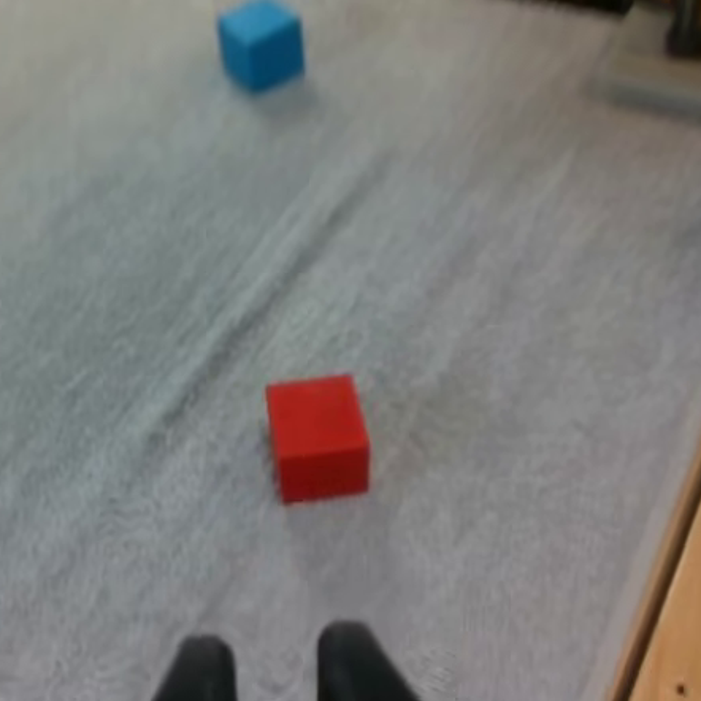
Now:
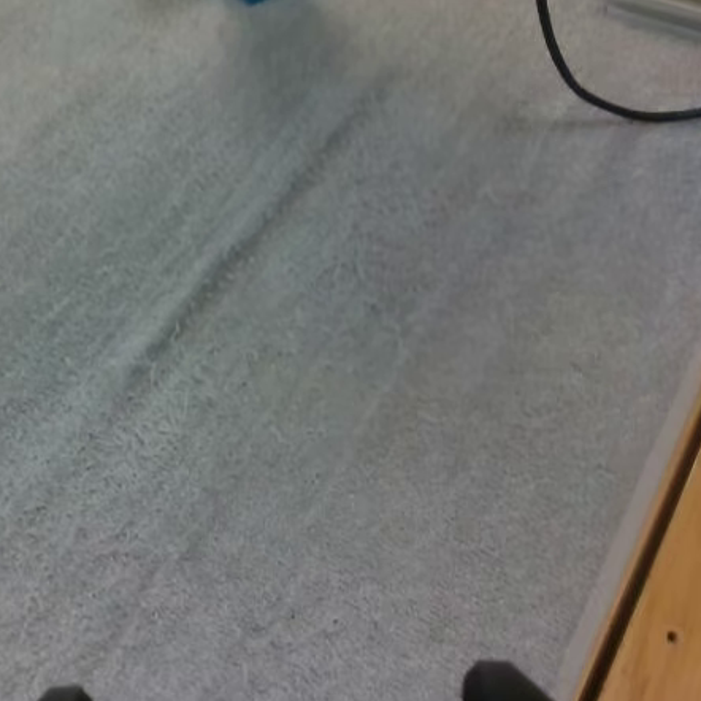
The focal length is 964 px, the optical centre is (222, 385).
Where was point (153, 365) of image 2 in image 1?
[169, 432]
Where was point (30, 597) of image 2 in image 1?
[55, 659]
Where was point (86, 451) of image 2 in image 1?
[106, 516]
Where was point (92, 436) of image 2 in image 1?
[112, 502]
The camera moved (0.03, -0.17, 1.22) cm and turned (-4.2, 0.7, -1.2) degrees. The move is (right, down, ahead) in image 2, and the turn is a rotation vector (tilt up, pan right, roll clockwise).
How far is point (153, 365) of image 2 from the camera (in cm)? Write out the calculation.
Match in image 1: (169, 432)
Lens distortion: small
Corrected for the turn = (169, 432) rotated by (4.2, -0.7, 1.2) degrees = (157, 360)
Disparity in y = 360 - 365 = -5 px, too small to triangulate
Depth ~ 28.3 cm
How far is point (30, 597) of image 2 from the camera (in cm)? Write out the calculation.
Match in image 1: (55, 659)
Lens distortion: small
Corrected for the turn = (55, 659) rotated by (4.2, -0.7, 1.2) degrees = (41, 581)
Disparity in y = 581 - 597 = -16 px
Pixels from centre = 581 - 385 = 196 px
Depth = (focal length * move down - pixels from centre * move ahead) / disparity = (964 * (-0.17) - 196 * 1.22) / (-16) = (-163.88 - 239.12) / (-16) = -403 / (-16) = 25.2 cm
